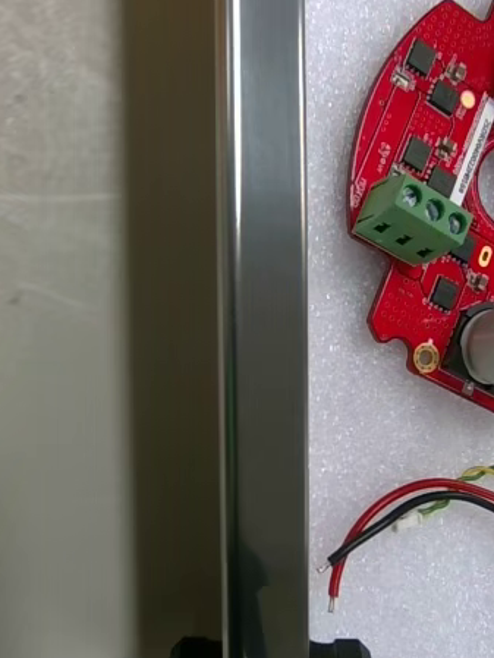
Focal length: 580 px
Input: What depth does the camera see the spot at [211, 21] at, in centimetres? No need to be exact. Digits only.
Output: 11
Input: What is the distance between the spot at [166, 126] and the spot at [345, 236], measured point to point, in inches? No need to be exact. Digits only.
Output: 2
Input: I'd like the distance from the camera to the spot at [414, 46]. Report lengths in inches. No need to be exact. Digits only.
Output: 5
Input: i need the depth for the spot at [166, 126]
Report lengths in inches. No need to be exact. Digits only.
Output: 4
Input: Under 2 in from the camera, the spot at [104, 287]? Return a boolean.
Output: False
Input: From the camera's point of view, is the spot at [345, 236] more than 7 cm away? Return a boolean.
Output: True
